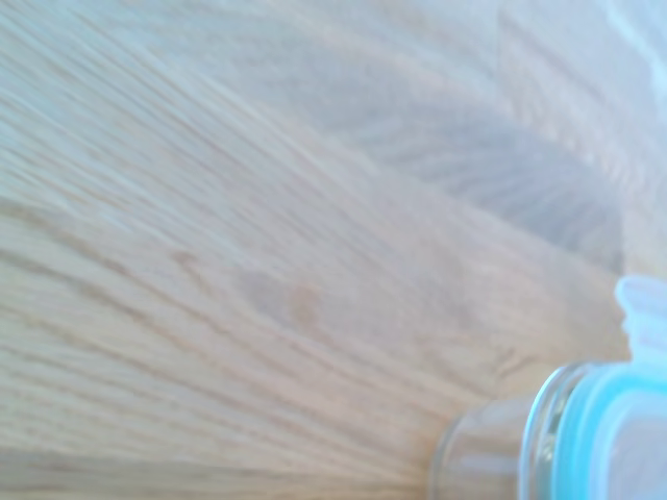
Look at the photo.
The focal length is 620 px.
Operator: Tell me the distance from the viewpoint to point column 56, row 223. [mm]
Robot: 142
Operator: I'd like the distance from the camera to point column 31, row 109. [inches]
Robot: 5.7
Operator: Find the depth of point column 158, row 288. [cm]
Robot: 15.5
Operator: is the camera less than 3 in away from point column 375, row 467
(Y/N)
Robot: N
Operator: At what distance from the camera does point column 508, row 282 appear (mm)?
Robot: 251
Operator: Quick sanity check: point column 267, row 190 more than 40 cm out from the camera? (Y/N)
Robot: N
